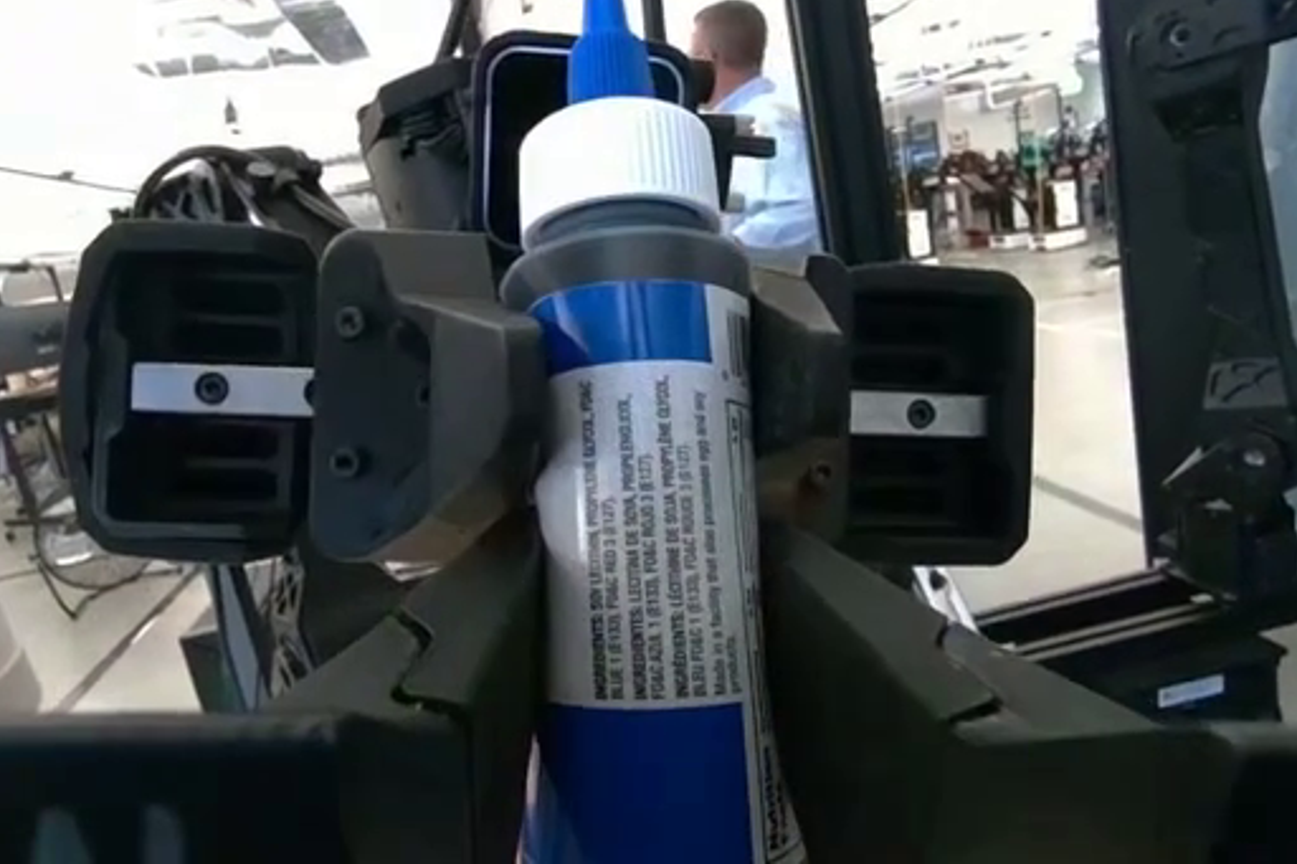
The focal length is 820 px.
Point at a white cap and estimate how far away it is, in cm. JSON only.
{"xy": [614, 150], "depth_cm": 10.0}
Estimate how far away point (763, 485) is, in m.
0.109
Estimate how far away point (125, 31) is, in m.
3.742
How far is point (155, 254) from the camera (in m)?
0.158
